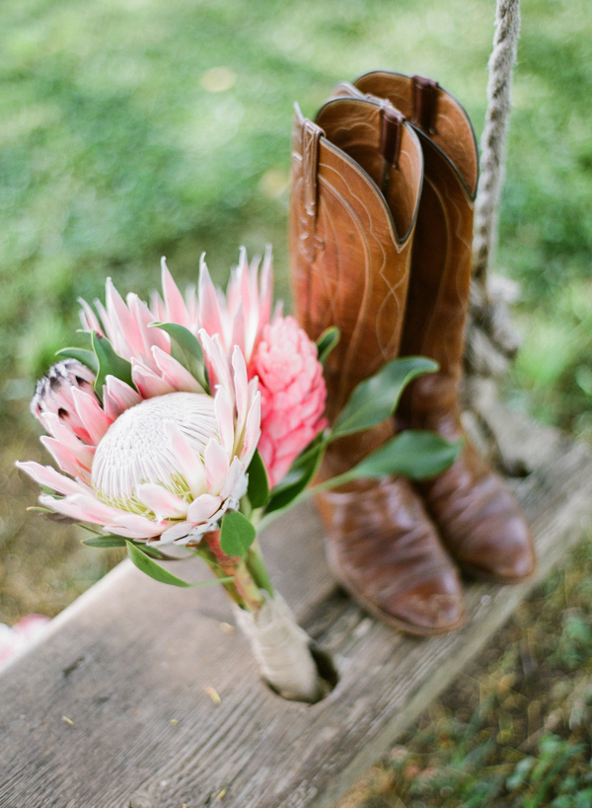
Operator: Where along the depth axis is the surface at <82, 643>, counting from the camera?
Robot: 24.5 inches
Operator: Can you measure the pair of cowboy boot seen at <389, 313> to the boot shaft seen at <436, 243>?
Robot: 2.7 inches
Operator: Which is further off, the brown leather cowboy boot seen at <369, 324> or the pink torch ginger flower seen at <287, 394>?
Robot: the brown leather cowboy boot
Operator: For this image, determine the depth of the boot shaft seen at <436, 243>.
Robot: 23.8 inches
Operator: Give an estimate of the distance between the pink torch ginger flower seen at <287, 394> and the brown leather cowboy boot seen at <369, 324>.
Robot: 5.6 inches
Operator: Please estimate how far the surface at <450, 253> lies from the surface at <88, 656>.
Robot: 16.4 inches
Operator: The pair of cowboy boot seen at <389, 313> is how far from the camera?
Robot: 23.1 inches
